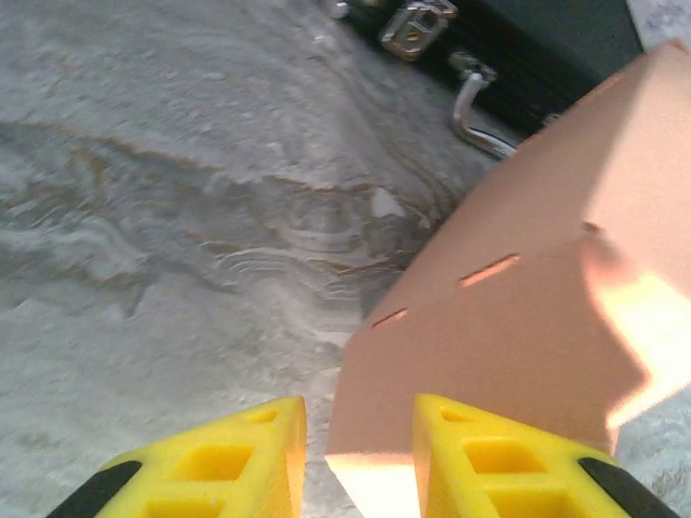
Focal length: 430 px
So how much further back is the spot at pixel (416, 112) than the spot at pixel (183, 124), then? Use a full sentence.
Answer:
The spot at pixel (416, 112) is more remote from the camera than the spot at pixel (183, 124) by 9.2cm.
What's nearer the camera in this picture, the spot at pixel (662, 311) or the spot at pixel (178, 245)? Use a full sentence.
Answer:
Comparing the spot at pixel (662, 311) with the spot at pixel (178, 245), the nearer to the camera is the spot at pixel (662, 311).
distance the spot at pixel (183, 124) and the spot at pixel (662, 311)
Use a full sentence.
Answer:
The segment joining the spot at pixel (183, 124) and the spot at pixel (662, 311) has a length of 17.7cm.
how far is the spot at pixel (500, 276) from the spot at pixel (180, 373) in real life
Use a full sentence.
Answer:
Between the spot at pixel (180, 373) and the spot at pixel (500, 276), the distance is 11.0cm.
